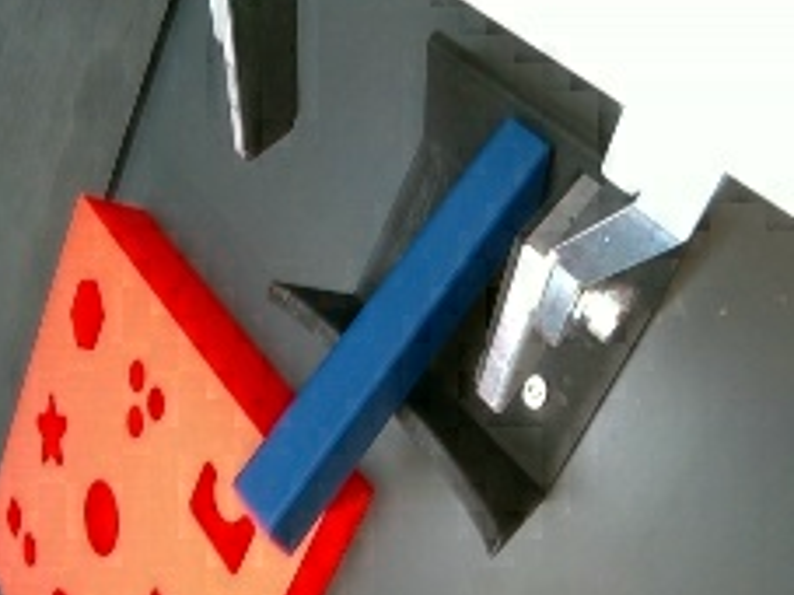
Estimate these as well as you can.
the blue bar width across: 0.030 m
